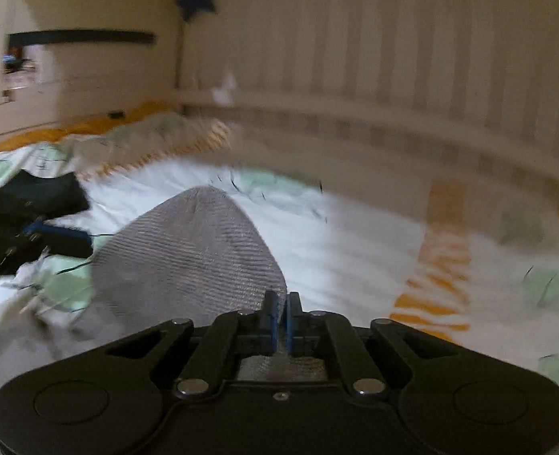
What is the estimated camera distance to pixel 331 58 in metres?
0.905

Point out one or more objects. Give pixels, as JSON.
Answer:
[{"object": "grey garment", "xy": [191, 255]}]

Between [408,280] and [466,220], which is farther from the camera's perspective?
[466,220]

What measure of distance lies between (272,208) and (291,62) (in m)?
0.711

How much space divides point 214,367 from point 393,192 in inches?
28.08

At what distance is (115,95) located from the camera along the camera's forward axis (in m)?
1.066

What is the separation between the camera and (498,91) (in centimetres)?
64.8

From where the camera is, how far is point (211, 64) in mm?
1165

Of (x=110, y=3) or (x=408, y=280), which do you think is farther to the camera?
(x=110, y=3)

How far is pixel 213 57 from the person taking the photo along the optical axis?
1.150 m

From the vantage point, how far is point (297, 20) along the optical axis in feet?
2.994

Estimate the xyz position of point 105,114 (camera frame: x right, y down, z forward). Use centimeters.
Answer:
(-74.3, -48.3, 105.5)

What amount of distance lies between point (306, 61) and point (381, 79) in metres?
0.286

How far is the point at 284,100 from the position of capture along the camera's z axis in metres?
1.018

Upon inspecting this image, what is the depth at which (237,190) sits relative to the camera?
2.190 ft

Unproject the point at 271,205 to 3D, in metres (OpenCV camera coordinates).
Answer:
(-0.015, -0.042, 0.582)

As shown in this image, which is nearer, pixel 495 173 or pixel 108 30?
pixel 495 173

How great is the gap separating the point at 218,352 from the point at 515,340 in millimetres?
371
